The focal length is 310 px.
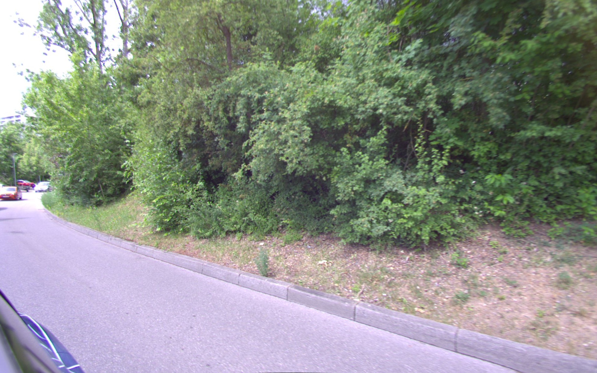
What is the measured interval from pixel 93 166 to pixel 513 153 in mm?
15592

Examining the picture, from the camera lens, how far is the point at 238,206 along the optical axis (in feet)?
21.3

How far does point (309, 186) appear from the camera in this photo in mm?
6085

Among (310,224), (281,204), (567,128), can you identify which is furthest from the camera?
(281,204)

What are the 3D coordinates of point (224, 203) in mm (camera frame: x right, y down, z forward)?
(-1631, 411, 7277)

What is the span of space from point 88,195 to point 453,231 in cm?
1611

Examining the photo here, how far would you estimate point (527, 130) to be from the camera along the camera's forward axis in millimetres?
3665

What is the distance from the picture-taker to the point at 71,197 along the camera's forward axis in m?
17.4

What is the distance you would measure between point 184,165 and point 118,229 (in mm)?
3592

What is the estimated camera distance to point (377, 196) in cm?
448

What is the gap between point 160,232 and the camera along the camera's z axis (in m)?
8.23

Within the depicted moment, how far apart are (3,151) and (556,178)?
7474 cm

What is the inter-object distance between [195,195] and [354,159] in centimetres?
371

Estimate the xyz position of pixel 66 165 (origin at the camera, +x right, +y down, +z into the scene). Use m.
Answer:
(-10.31, -0.86, 14.06)

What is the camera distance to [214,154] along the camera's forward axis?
298 inches

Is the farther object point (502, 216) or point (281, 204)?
point (281, 204)

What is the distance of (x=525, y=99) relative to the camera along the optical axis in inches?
143

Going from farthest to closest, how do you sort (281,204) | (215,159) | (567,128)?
(215,159) → (281,204) → (567,128)

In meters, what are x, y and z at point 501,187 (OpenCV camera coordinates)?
(2.81, 0.03, 4.19)

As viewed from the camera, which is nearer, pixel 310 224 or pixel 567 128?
pixel 567 128

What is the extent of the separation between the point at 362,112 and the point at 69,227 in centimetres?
1294

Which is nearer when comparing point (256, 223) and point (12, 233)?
point (256, 223)

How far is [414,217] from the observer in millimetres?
4275
